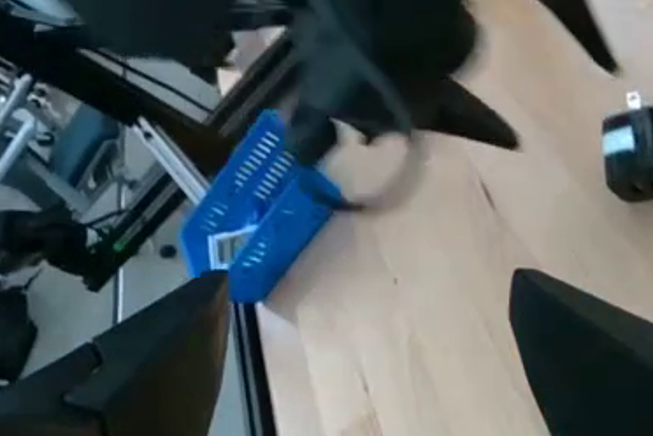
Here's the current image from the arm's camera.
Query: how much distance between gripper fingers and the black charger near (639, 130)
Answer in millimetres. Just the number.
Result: 238
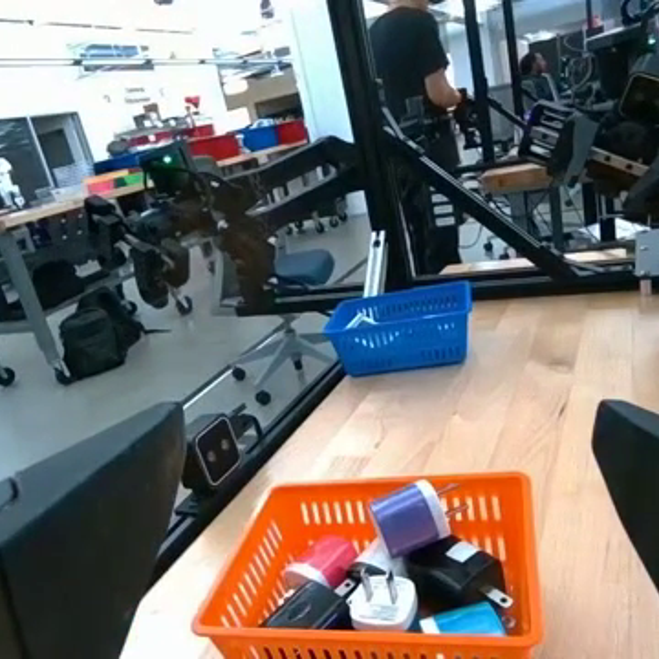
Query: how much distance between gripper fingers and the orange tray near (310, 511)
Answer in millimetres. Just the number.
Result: 255
